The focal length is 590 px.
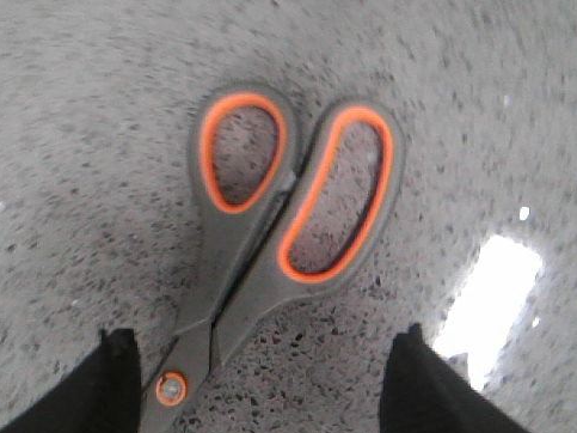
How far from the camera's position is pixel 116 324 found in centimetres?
21.5

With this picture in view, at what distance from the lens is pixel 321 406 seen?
0.678 feet

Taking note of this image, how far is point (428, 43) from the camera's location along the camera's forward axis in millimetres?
218

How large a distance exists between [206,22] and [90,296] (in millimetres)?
112

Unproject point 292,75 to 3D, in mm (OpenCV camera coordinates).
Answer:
(1, -53, 220)

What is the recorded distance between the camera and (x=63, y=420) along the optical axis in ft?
0.259

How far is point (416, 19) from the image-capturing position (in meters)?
0.219

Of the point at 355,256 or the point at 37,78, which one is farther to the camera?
the point at 37,78

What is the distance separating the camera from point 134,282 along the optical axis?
21.6 cm

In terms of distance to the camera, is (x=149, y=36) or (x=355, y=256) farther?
(x=149, y=36)

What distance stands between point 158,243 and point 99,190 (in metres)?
0.030

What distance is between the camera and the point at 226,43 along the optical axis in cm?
22.3

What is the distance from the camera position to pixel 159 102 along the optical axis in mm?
222

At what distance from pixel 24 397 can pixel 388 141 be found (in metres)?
0.160

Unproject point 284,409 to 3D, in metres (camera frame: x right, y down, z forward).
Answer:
(-0.001, 0.067, 0.208)

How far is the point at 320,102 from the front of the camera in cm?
21.8

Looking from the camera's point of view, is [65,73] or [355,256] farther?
[65,73]

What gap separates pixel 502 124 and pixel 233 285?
11.1 cm

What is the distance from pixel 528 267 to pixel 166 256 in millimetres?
127

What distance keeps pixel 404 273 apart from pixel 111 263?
107 mm

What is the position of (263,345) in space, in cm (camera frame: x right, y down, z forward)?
(-0.9, 4.6, 21.1)
